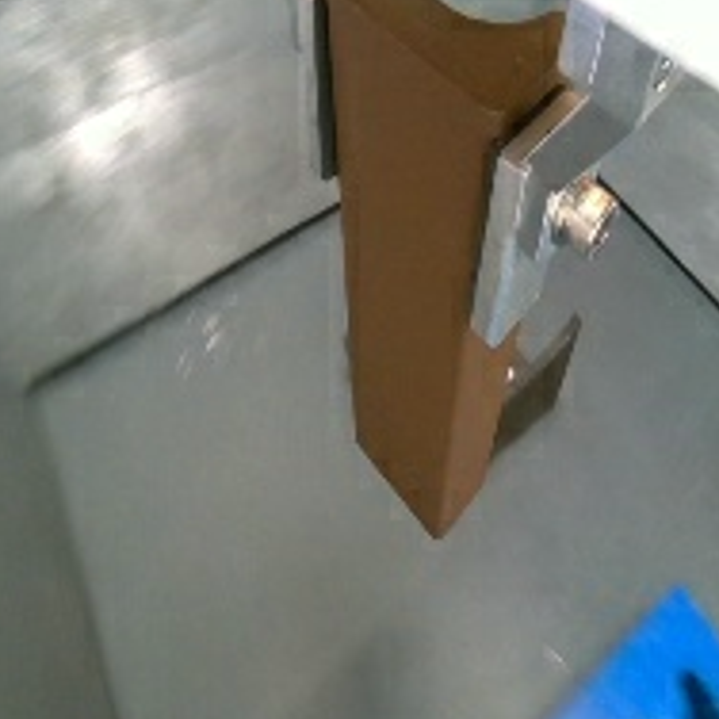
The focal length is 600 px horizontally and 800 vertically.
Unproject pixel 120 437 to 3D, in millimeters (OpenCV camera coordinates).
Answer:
(-171, 42, 436)

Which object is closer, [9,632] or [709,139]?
[9,632]

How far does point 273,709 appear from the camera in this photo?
1.149 ft

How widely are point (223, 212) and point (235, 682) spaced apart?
0.28 metres

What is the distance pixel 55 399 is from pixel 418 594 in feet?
0.94

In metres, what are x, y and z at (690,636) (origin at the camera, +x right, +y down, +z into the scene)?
(0.177, 0.111, 0.315)

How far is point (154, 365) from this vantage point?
46.5cm

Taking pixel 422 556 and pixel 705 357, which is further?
pixel 705 357

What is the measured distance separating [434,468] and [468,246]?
86 millimetres

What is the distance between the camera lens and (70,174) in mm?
454

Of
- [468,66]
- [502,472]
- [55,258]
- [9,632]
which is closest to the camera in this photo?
[468,66]

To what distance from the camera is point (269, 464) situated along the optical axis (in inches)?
16.72

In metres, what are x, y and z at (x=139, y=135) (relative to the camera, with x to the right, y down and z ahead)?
(-0.172, -0.132, 0.471)

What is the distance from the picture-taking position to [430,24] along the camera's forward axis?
125 mm

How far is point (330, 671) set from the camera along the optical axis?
35.9 cm

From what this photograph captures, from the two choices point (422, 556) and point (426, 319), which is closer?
point (426, 319)

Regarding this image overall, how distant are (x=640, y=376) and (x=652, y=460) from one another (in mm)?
56

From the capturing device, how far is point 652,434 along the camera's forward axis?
0.43 m

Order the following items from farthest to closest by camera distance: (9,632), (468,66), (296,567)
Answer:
(296,567) > (9,632) > (468,66)

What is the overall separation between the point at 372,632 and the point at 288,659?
52 millimetres

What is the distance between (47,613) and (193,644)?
8.3cm

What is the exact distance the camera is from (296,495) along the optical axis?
0.41m

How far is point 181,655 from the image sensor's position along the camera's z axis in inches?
14.36
